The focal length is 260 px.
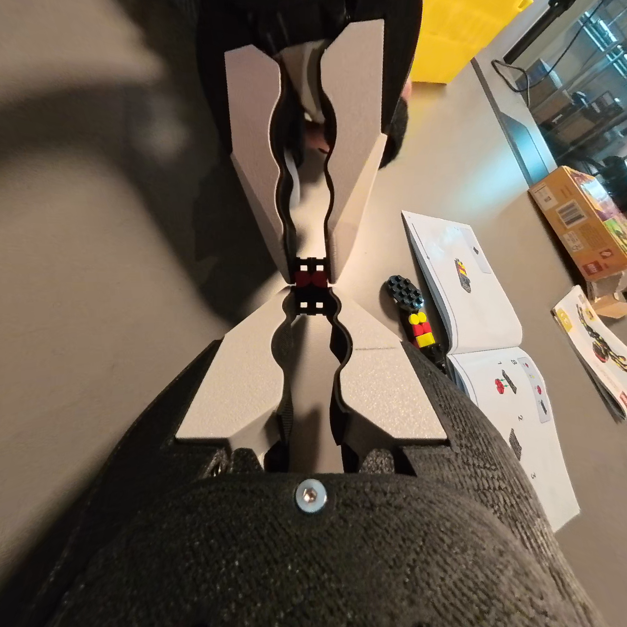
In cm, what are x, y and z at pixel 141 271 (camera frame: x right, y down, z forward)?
(-8.4, -2.0, 12.9)

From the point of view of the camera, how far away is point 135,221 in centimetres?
13.5

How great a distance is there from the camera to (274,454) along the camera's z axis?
0.419 feet

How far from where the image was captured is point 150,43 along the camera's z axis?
0.575 feet

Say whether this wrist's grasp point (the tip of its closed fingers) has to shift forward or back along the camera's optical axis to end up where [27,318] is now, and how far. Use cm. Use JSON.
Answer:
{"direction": "back", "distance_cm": 4.9}

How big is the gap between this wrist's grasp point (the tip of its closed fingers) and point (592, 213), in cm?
42.5

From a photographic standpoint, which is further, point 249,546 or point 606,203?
point 606,203

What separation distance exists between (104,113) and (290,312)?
0.154m

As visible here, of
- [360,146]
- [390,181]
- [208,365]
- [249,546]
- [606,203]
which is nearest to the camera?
[249,546]

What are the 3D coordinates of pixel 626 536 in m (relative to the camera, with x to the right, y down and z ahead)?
(0.276, 0.196, 0.232)

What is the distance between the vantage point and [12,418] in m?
0.094

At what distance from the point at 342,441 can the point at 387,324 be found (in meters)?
0.123

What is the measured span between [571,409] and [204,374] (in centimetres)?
34.5

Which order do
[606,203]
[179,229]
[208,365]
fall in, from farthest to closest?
[606,203] > [179,229] > [208,365]

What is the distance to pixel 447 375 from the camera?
200 mm

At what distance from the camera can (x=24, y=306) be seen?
0.106 metres

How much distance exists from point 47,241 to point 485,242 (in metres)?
0.355

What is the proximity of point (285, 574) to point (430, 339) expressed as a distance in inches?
6.73

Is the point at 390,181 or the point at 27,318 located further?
the point at 390,181

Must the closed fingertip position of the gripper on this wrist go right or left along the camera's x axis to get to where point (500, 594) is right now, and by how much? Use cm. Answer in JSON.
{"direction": "right", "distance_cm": 2.8}

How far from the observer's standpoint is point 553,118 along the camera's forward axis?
9.222ft

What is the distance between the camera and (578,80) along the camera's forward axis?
2.692m

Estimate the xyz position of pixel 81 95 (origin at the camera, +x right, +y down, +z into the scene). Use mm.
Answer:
(-126, -119, 143)

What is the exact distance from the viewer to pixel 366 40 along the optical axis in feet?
0.336

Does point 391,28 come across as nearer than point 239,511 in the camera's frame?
No

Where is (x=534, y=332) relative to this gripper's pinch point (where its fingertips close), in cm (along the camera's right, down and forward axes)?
(23.0, 3.4, 12.0)

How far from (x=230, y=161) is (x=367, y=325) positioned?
0.480 feet
